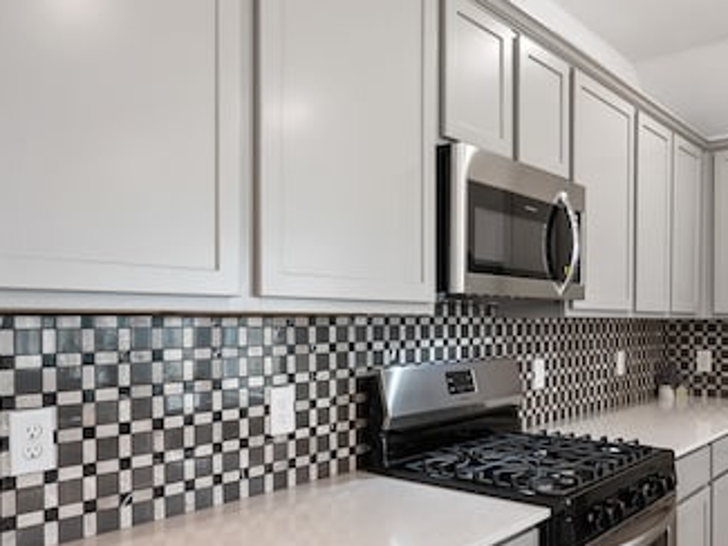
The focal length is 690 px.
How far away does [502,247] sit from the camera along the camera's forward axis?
201 centimetres

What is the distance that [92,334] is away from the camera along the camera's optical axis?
1.48 m

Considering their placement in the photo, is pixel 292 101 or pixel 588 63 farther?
pixel 588 63

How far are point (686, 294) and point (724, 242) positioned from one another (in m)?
0.47

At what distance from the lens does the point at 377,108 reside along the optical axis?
5.52 ft

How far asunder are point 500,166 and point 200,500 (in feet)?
3.97

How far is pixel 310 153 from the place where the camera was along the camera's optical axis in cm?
151

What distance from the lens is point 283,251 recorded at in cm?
144

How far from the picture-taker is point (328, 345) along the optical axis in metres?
1.96

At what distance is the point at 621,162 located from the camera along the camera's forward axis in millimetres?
2822

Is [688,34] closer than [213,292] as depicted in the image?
No

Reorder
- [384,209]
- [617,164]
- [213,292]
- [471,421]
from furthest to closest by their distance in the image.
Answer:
[617,164] → [471,421] → [384,209] → [213,292]

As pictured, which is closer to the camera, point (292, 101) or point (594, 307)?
point (292, 101)

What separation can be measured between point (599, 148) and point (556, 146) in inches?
14.9

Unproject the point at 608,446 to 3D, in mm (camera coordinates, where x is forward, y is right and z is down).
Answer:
(2172, 803, 569)

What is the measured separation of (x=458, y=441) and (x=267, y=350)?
805mm

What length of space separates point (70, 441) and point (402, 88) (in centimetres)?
111

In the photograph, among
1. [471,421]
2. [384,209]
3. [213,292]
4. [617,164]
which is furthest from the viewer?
[617,164]

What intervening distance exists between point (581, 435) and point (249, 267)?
1726 mm

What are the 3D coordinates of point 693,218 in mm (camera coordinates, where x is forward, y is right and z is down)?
(3575, 1780, -296)

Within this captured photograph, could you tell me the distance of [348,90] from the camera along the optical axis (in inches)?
63.1

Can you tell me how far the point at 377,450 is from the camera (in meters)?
1.99

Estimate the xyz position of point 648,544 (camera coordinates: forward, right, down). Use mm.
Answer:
(1912, 830, 792)
